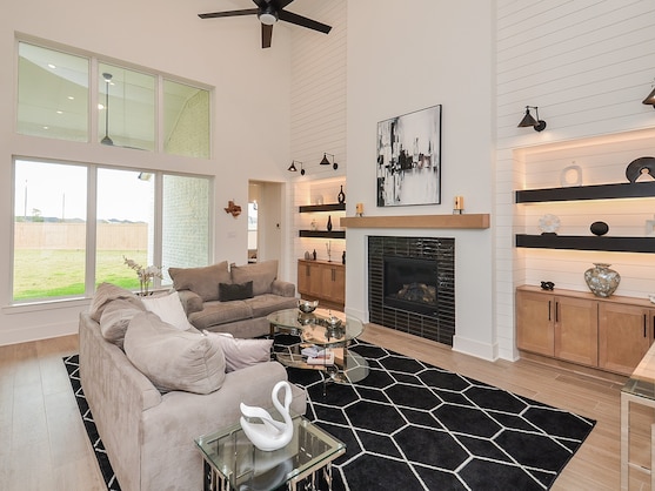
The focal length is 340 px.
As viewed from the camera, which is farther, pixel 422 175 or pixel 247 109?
pixel 247 109

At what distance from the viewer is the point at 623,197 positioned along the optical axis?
317cm

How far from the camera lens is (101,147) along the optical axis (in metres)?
5.14

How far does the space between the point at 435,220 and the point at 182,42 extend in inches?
206

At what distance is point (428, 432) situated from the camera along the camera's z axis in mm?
2469

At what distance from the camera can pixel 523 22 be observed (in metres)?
3.79

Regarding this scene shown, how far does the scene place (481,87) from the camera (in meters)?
3.97

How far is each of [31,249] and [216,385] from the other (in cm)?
460

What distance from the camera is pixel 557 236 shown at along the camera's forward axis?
11.9 feet

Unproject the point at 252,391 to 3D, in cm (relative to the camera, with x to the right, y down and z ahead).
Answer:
(-42, 81, 190)

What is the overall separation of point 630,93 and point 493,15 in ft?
5.68

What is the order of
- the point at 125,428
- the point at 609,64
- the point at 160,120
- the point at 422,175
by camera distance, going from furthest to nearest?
the point at 160,120
the point at 422,175
the point at 609,64
the point at 125,428

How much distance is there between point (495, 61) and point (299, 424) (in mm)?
4357

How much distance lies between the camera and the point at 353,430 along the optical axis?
249cm

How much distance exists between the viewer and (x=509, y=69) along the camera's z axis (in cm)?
391

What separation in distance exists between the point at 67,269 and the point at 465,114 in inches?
230

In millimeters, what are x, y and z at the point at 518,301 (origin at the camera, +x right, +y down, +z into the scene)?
(2165, 635, 3868)

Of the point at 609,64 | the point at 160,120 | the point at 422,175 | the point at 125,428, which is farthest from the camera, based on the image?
the point at 160,120

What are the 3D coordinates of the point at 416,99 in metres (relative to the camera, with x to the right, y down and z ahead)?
(1.22, -2.00, 4.66)

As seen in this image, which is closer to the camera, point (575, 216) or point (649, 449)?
point (649, 449)

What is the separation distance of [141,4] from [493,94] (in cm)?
549

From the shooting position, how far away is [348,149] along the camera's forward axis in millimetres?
5697

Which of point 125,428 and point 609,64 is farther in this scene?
point 609,64
